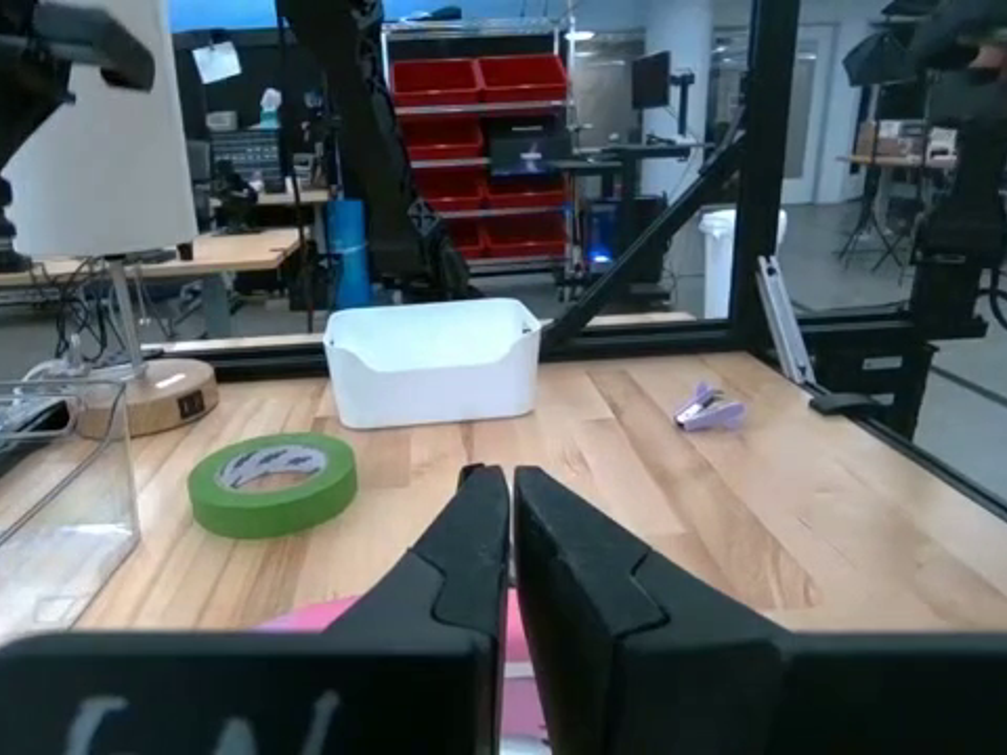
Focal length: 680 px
How much is the width of the white bin at [418, 370]?
Approximately 18.5 cm.
Ranking the green tape and the lamp at [97, 170] by distance from the camera, which comes out farther?
Farther: the lamp
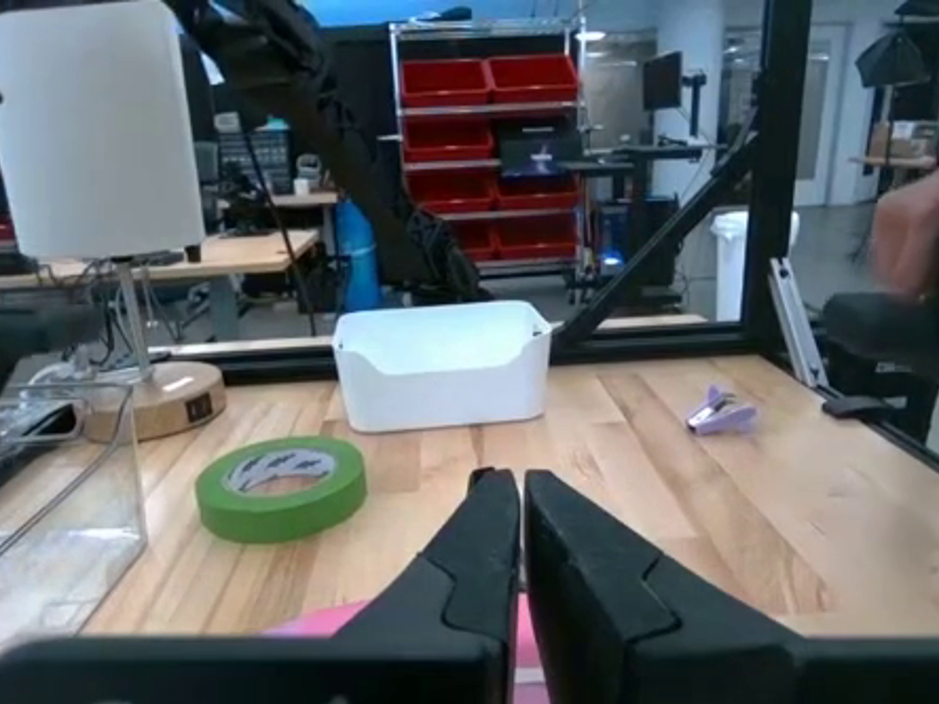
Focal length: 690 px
Ranking the green tape and the white bin at [424, 377] by distance from the camera, which comes out farther?
Farther: the white bin
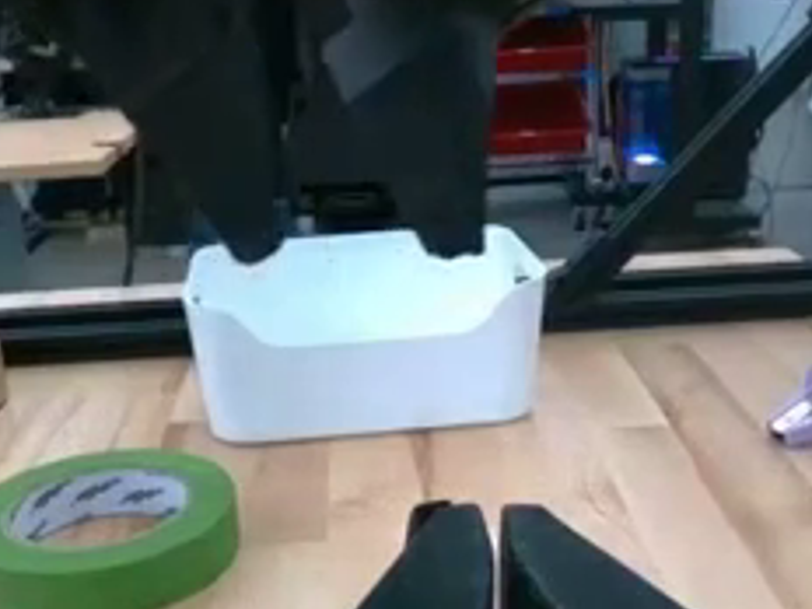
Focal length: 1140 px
Ranking the white bin at [397, 355] and the green tape by distance from the camera, which comes out farther?
Farther: the white bin
